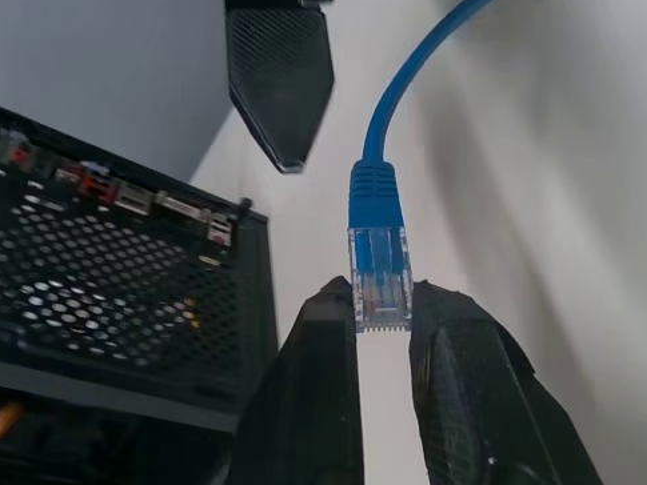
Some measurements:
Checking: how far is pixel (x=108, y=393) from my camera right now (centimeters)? 22.7
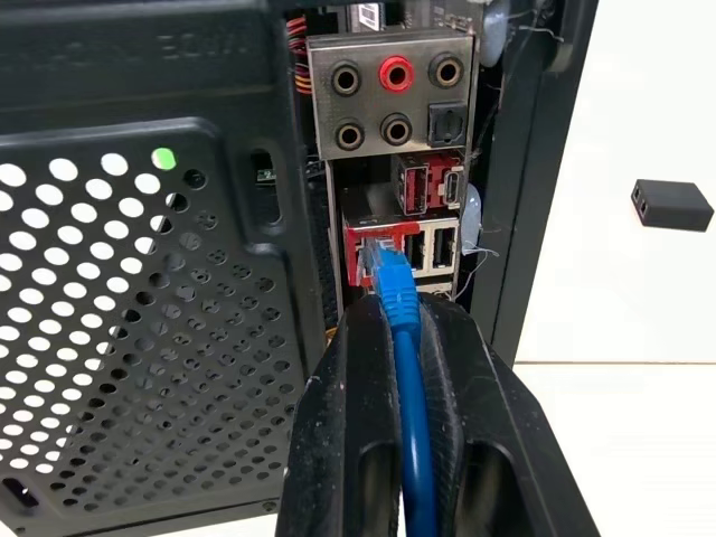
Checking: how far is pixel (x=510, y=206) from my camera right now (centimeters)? 12.3
